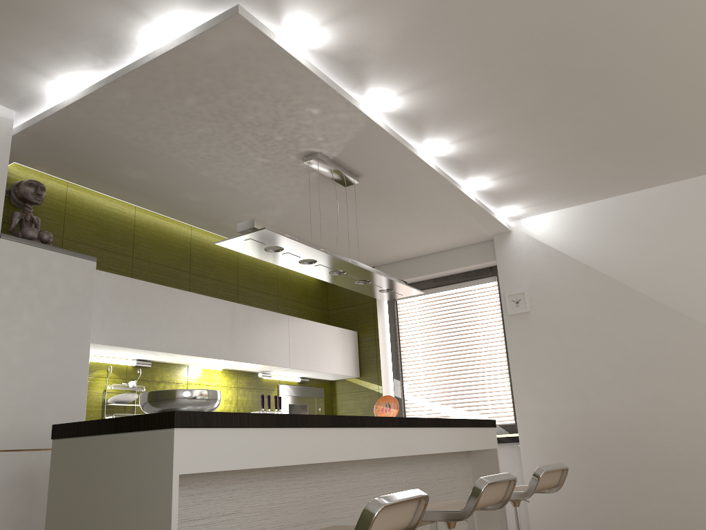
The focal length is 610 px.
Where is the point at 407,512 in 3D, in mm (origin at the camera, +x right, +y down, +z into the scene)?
(170, 767, 1897)

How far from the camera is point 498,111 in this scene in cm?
343

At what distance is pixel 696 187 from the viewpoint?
4.45 m

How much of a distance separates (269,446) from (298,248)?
1.14 metres

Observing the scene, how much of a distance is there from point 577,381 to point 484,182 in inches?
65.4

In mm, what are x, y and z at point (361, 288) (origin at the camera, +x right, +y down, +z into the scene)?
(56, 155, 3997)

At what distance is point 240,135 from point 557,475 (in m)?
2.50

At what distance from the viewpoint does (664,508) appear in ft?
13.5

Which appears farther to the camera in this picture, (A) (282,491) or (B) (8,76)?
(B) (8,76)

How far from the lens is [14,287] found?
117 inches

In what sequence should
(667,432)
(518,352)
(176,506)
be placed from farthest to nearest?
(518,352)
(667,432)
(176,506)

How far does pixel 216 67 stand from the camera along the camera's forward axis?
2.76 metres

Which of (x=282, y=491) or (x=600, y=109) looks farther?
(x=600, y=109)

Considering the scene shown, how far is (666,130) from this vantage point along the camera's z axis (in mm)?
3757

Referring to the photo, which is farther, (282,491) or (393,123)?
(393,123)

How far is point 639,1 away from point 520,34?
0.50 metres

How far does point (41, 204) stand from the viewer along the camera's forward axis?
370cm

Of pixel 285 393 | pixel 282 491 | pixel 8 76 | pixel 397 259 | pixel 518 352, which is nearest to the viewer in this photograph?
pixel 282 491

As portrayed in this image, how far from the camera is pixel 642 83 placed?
3237 mm

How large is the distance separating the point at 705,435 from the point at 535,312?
1.42m

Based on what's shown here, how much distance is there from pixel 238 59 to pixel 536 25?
134cm

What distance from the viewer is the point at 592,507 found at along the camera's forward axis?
4.36 m

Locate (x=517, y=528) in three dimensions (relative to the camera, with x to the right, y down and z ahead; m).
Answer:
(0.86, 1.37, 3.19)
